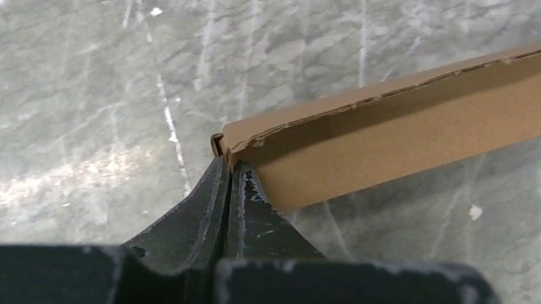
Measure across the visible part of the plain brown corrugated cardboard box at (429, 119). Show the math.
Actual size ≈ 3.1 cm
Opposite edges: (417, 74), (441, 164)
Size in pixels = sqrt((441 - 417)^2 + (164 - 74)^2) = 93 px
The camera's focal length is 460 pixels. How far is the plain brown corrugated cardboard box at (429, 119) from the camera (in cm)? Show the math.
Distance from the camera = focal length * actual size / size in pixels = 460 * 3.1 / 93 = 15.3 cm
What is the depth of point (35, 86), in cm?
28.4
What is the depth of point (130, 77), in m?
0.290
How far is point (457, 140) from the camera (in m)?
0.148
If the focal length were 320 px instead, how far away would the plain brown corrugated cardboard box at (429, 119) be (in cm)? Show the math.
Distance from the camera = focal length * actual size / size in pixels = 320 * 3.1 / 93 = 10.7 cm
